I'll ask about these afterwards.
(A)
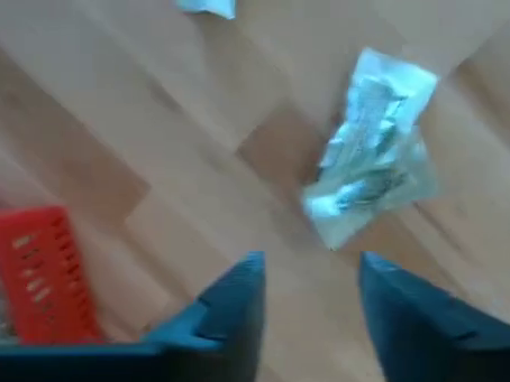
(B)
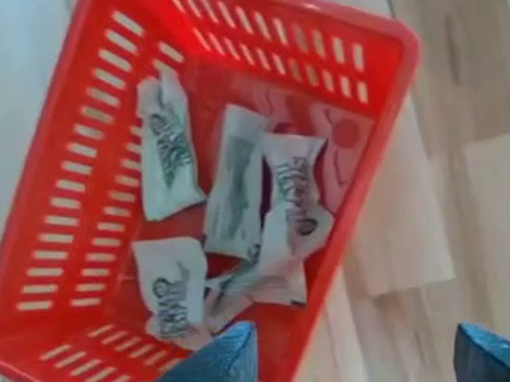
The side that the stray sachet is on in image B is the left.
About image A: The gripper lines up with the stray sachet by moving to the right.
